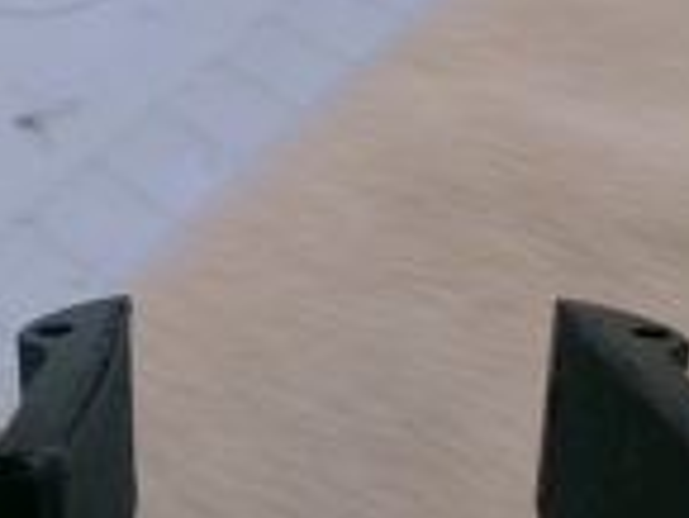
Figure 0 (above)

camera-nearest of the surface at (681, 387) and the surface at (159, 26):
surface at (681, 387)
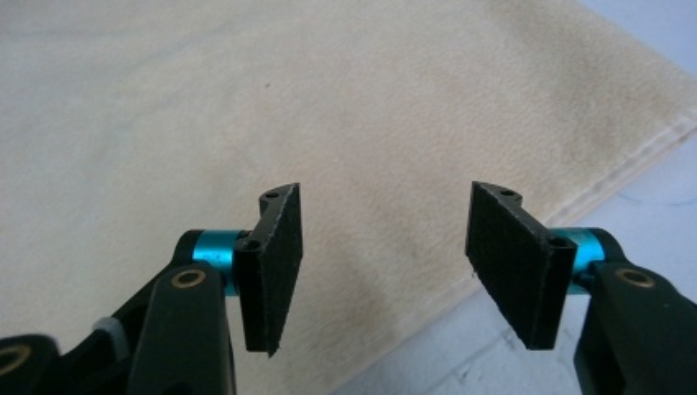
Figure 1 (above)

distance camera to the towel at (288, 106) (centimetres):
19.3
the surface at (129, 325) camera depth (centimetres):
6.7
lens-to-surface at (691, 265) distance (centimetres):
14.7
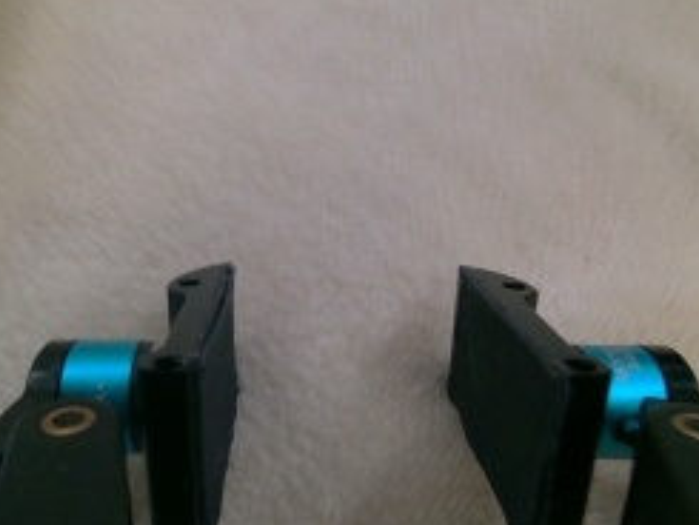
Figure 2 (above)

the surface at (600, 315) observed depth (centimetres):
11.0
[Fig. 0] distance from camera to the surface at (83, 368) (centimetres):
8.7
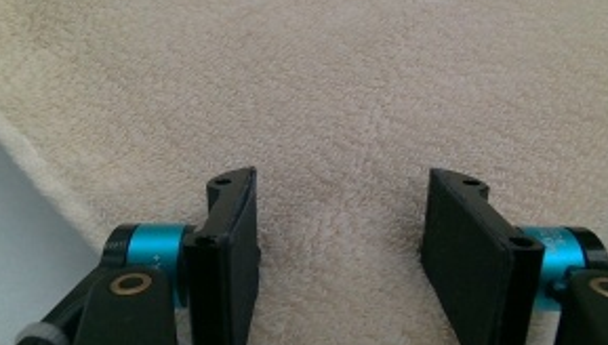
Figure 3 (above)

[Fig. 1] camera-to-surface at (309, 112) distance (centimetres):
19.0
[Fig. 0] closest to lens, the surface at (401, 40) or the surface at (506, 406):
surface at (506, 406)
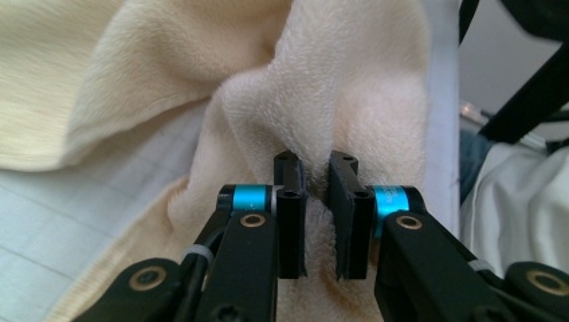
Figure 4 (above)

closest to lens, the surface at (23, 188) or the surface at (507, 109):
surface at (23, 188)
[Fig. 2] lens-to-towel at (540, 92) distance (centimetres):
15.8
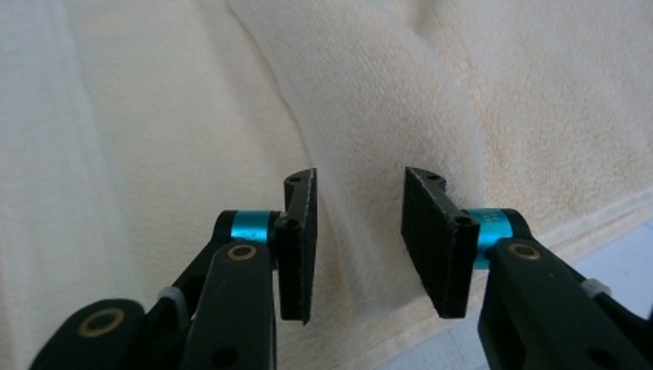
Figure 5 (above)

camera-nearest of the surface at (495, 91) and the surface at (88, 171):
surface at (88, 171)
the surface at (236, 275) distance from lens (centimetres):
6.4
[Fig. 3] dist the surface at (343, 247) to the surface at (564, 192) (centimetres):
5.4
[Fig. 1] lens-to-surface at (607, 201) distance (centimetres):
16.1
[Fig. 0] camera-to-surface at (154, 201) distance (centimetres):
20.1
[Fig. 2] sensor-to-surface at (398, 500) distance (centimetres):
10.4
